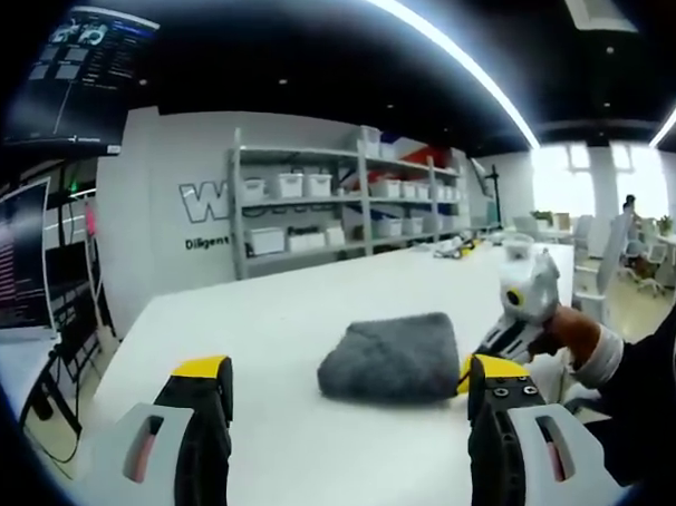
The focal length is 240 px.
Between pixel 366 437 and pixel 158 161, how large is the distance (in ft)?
10.048

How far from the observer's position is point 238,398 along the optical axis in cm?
28.4

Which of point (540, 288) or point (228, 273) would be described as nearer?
point (540, 288)

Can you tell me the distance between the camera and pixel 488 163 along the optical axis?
5.542 meters

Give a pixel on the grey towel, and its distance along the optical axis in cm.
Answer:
[389, 354], 30.5 cm

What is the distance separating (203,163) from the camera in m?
2.358

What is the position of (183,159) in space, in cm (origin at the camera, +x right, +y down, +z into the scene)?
(-183.1, -109.5, 220.3)

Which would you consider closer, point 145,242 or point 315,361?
point 315,361

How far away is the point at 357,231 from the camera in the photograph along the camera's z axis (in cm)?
353.5

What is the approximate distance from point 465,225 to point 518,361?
5.580 m

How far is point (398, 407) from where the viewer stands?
10.02 inches

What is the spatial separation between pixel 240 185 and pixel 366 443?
95.77 inches

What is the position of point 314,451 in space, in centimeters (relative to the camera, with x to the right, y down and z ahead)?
(-2.9, 21.9, 19.2)

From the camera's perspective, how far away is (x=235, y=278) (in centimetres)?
267.9

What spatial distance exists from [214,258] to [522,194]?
22.503ft

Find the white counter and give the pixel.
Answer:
(320,458)

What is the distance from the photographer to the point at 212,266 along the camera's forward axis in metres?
2.507

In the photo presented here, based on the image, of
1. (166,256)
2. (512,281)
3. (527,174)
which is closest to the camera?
(512,281)

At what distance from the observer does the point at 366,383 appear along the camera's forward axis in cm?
26.9
